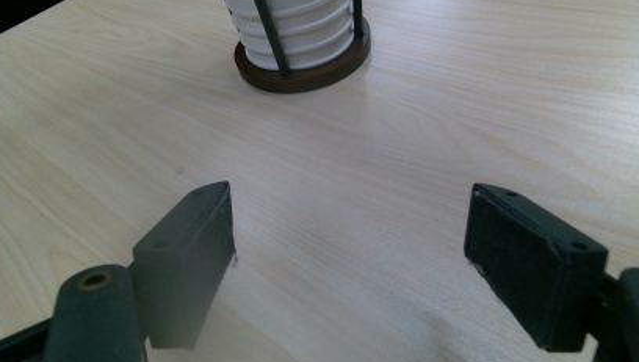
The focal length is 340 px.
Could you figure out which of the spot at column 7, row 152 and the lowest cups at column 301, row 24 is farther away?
That's the spot at column 7, row 152.
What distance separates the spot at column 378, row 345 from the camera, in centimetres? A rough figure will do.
It's roughly 13cm from the lens.
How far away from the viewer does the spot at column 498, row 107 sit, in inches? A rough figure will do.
I'd say 8in.
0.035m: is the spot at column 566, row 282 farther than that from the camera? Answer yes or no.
yes
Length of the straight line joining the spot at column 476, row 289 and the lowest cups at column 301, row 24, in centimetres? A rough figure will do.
My estimate is 18cm.
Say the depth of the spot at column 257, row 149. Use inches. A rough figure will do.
Close to 8in.
